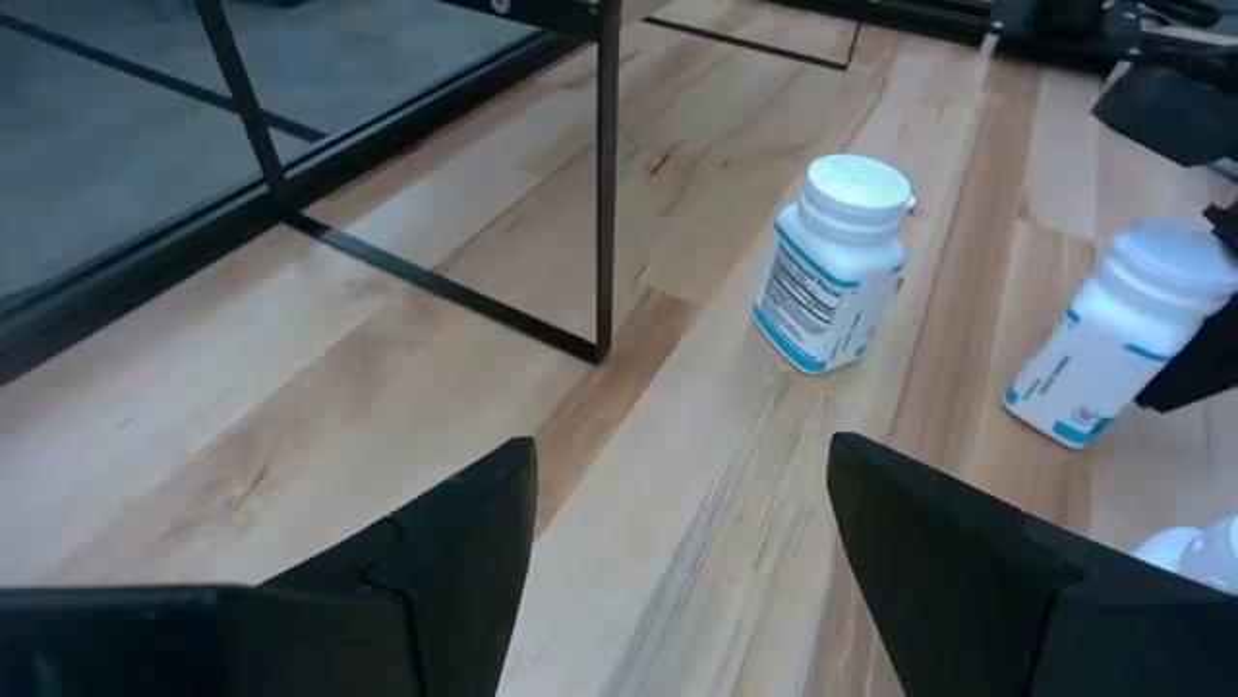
Q: The white cap seen at (857, 200) vs the white bottle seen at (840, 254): which is smaller in real life?
A: the white cap
Q: Along the camera's axes, how far is it from the white cap seen at (857, 200) to the white bottle seen at (840, 254) in each of left/right, up/down and forward/back? Measure in cm. Roughly is fine.
A: 0 cm left, 2 cm down and 1 cm forward
